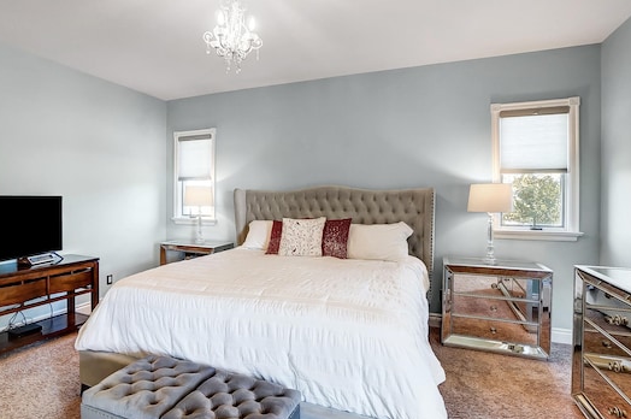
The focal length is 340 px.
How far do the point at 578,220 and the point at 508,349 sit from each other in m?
1.38

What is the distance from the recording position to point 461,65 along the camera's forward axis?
11.7 ft

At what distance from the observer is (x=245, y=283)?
2.14 m

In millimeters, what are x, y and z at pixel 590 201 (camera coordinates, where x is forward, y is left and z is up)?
(3328, -2537, 81)

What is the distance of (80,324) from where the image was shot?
326cm

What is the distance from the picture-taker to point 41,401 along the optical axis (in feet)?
6.94

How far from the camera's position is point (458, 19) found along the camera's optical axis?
2731 mm

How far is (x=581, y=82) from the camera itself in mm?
3306

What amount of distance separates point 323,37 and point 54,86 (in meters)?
2.86

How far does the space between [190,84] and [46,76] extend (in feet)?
4.98

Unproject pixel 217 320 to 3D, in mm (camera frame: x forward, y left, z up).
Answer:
(1808, 538, -601)

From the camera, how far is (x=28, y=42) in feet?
9.44

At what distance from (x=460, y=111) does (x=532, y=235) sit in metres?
1.41

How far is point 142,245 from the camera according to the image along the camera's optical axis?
452cm

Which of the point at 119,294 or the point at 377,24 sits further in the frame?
the point at 377,24

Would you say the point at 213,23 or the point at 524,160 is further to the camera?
the point at 524,160

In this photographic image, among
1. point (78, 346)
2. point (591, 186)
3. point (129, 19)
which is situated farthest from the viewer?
point (591, 186)

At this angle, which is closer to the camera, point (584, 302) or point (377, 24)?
point (584, 302)

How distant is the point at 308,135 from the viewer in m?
4.14

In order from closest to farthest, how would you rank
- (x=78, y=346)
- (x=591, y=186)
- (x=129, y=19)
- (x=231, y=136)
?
(x=78, y=346) < (x=129, y=19) < (x=591, y=186) < (x=231, y=136)

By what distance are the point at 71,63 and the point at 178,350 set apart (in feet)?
10.9

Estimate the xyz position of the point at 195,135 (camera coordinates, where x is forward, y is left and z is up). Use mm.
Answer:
(4657, 1727, 1063)

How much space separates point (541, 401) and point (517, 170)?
6.72 ft
